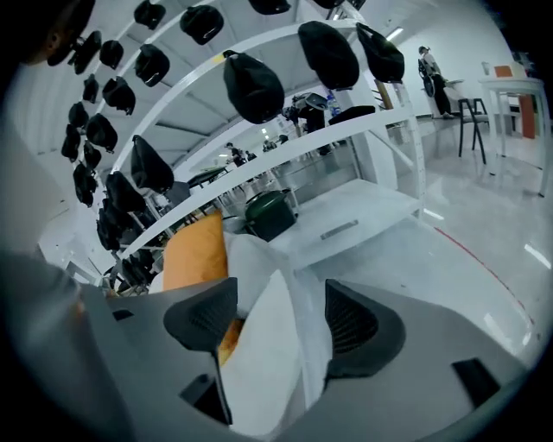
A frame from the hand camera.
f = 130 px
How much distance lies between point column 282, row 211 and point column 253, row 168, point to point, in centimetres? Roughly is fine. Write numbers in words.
Forty-four centimetres.

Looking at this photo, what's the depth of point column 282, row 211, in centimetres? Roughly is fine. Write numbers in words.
Eighty centimetres.

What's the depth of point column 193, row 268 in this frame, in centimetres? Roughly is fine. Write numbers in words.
Forty centimetres.

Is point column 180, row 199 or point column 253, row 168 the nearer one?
Point column 253, row 168.

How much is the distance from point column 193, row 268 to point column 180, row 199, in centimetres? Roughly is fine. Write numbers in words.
One hundred seventy-five centimetres.

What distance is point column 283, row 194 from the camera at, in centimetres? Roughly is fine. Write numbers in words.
Eighty-one centimetres.

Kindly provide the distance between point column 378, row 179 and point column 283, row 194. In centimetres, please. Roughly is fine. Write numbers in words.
Seventy-four centimetres.

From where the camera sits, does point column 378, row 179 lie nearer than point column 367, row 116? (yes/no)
No.

